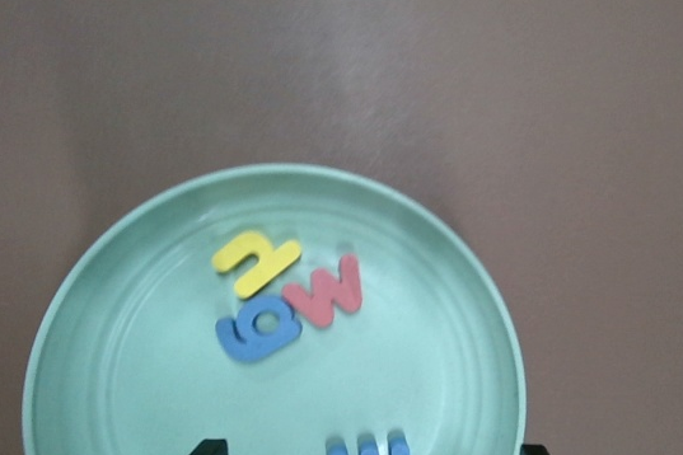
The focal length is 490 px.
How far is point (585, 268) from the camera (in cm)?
24.1
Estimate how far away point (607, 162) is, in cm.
24.1
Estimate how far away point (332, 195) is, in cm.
20.7
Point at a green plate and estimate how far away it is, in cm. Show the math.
Pixel: (96, 352)
Edge pixels: (27, 373), (523, 373)
Size in pixels = 523 − 27 = 496 px
Real size ≈ 19.6 cm
Depth = focal length × real size / size in pixels = 490 × 19.6 / 496 = 19.4 cm
